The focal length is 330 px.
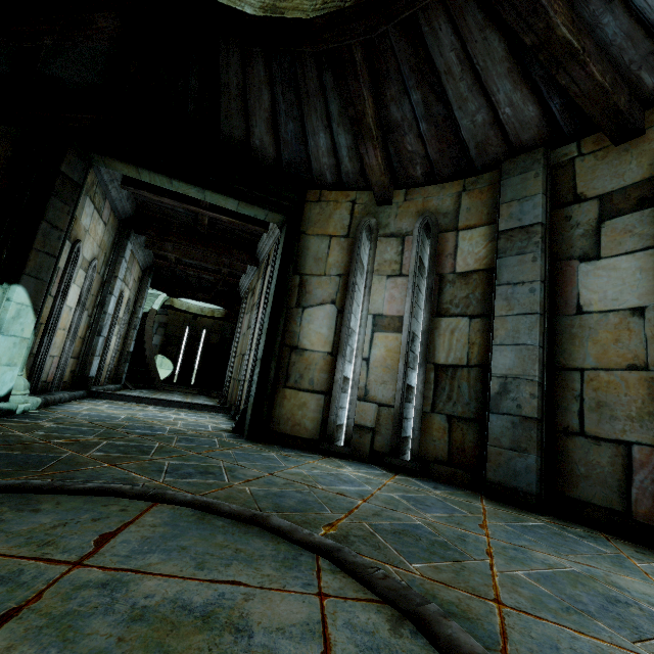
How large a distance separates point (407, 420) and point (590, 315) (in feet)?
8.05

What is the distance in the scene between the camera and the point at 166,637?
3.43 feet

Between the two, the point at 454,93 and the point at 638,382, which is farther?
the point at 454,93

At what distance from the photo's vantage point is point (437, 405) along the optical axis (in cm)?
418

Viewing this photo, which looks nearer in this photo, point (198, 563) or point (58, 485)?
point (198, 563)

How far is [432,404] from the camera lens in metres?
4.22

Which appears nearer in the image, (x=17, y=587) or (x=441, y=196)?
(x=17, y=587)

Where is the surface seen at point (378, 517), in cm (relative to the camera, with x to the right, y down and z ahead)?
(38, 141, 242)

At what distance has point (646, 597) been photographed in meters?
1.82

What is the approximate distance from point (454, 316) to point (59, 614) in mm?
4305

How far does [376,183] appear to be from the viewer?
15.5 feet

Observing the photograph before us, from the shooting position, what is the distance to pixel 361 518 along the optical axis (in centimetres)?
235

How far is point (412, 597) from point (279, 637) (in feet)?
2.06

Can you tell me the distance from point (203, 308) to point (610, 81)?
16823 millimetres

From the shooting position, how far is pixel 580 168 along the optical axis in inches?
148

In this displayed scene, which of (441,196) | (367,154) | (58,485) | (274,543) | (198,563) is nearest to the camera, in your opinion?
(198,563)

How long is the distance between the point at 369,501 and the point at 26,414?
4.47m

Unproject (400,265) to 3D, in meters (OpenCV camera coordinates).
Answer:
(1.10, -0.93, 4.91)

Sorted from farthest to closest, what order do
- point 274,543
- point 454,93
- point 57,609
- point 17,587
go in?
point 454,93
point 274,543
point 17,587
point 57,609

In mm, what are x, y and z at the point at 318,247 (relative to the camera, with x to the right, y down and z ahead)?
(-141, -1288, 5316)

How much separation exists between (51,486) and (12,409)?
295 centimetres

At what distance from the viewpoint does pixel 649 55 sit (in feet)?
9.50

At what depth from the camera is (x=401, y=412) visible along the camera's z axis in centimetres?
438
